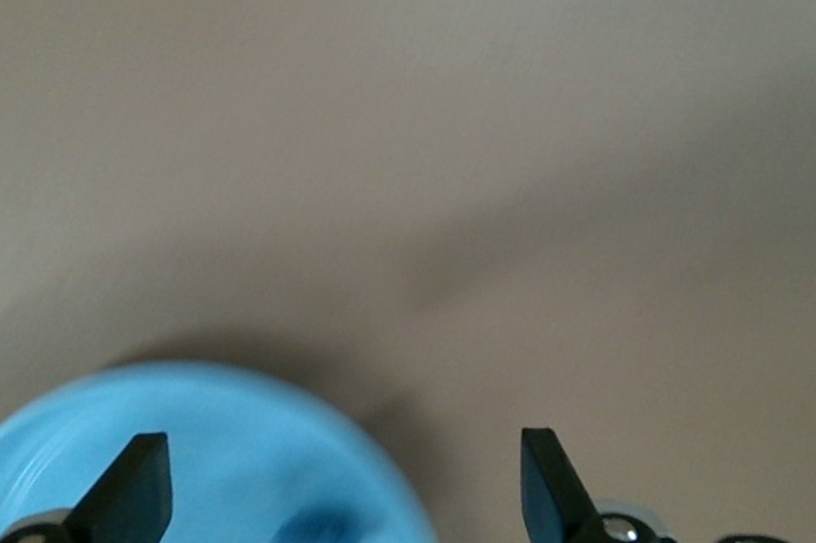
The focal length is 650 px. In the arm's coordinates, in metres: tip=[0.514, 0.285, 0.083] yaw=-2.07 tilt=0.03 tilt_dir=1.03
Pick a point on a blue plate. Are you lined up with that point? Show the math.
Blue plate: pixel (296, 515)
Spot straight below the gripper: (364, 336)
Error right in the image ≈ -0.028 m
Error up in the image ≈ -0.071 m
Image right, in the arm's axes = (cos(yaw), sin(yaw)) = (cos(-2.07), sin(-2.07)) = (-0.479, -0.878)
Image up, in the arm's axes = (-sin(yaw), cos(yaw)) = (0.878, -0.479)
Move = error right · image right + error up · image up = -0.028 · (-0.479, -0.878) + (-0.071) · (0.878, -0.479) = (-0.049, 0.059) m
Goal = tip + move = (0.514, 0.285) + (-0.049, 0.059) = (0.465, 0.344) m
Length of the move = √((-0.049)² + 0.059²) = 0.077 m
Lined up (within 0.02 m)? 0.077 ≥ 0.02, so no
